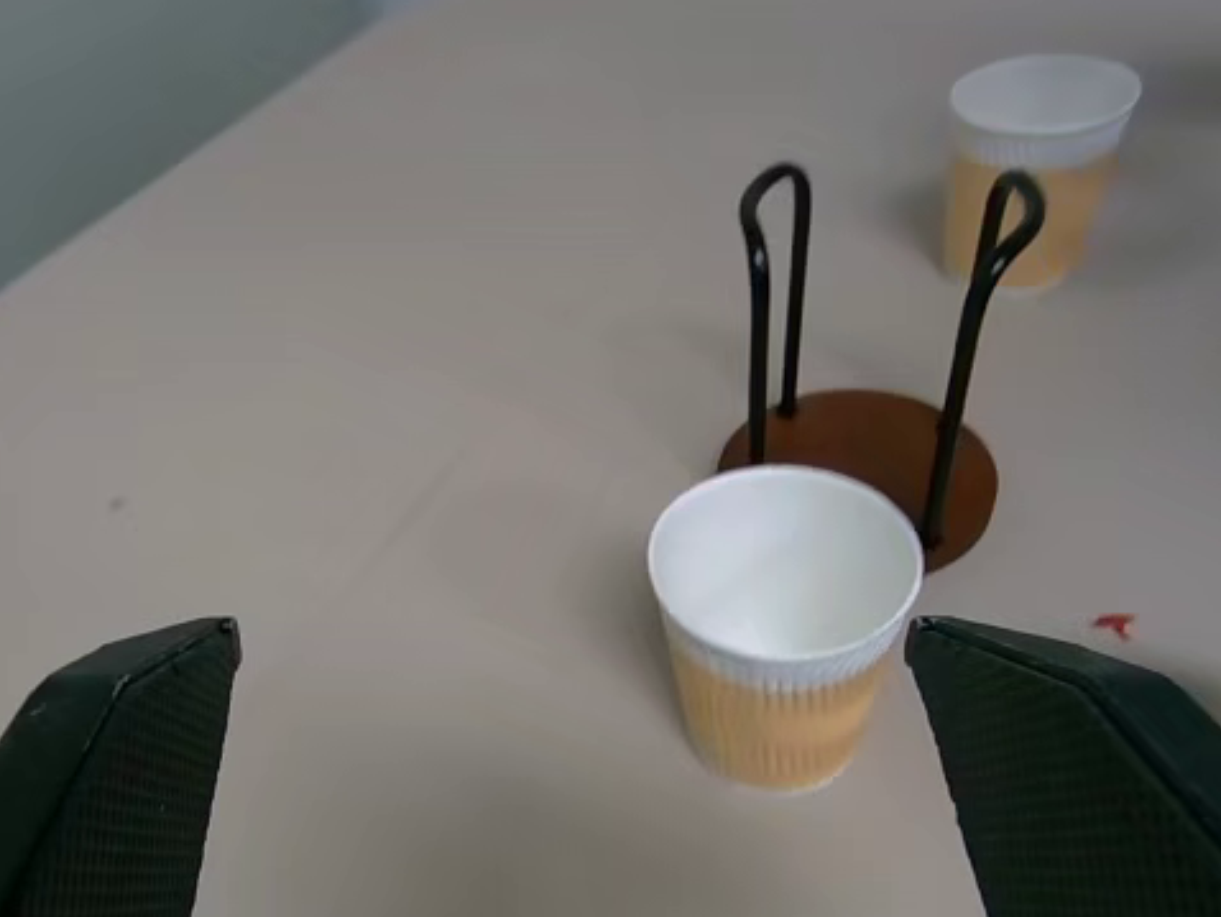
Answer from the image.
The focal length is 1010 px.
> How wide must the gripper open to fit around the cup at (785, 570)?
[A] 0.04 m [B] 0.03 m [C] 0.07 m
C
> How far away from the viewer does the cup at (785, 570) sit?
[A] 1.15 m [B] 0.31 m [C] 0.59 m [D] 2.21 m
B
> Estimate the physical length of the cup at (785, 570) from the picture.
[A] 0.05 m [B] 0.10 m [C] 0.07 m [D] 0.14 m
B
